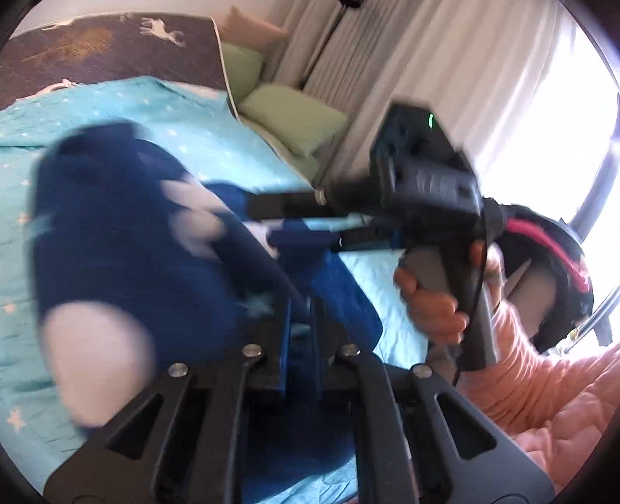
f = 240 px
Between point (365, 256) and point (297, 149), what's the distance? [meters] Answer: Around 0.653 meters, point to point.
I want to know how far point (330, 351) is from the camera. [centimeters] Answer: Roughly 8.0 centimeters from the viewpoint.
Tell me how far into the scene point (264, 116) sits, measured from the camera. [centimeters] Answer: Roughly 96.3 centimeters.
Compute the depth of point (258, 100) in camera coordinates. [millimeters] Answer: I'd say 999 millimeters.
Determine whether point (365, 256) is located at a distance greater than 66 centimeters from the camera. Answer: No.
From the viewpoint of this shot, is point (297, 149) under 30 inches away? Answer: No.
